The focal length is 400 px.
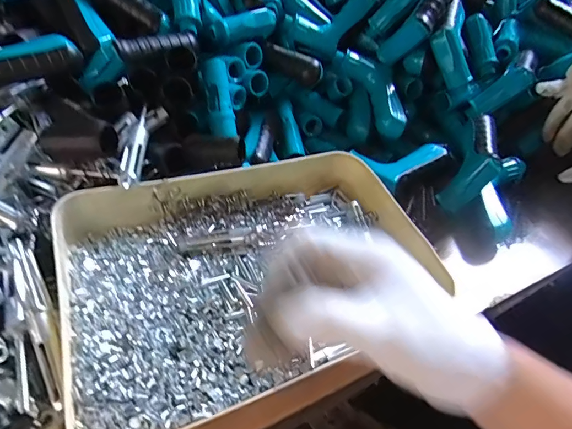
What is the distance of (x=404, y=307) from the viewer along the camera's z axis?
192 millimetres

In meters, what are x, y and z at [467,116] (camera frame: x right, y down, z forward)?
(0.252, -0.136, 0.559)

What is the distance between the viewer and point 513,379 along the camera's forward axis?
21.1 centimetres

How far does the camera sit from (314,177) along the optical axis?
1.543 ft

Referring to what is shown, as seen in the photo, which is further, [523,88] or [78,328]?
[523,88]

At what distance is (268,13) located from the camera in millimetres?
527

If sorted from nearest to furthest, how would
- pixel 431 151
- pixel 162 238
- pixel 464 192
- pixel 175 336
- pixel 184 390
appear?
1. pixel 184 390
2. pixel 175 336
3. pixel 162 238
4. pixel 464 192
5. pixel 431 151

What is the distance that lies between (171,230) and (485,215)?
342 mm

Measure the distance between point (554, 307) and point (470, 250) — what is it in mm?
433

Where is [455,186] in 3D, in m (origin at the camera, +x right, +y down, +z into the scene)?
(0.196, -0.032, 0.466)

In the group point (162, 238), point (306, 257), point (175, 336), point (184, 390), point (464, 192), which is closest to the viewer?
point (306, 257)

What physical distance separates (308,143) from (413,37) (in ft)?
0.616

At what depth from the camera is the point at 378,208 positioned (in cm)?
44.7

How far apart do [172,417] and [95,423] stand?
0.164 feet

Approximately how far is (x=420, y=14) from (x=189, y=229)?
15.29 inches

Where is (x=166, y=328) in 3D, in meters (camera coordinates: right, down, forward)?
(-0.096, 0.092, 0.322)

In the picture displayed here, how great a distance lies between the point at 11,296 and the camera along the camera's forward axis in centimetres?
31.5

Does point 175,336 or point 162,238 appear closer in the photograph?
point 175,336

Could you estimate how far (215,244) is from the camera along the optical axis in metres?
0.398

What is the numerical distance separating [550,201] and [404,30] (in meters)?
0.286

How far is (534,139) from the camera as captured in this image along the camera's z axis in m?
0.532

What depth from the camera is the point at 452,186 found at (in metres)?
0.468

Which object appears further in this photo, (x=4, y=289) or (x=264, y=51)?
(x=264, y=51)
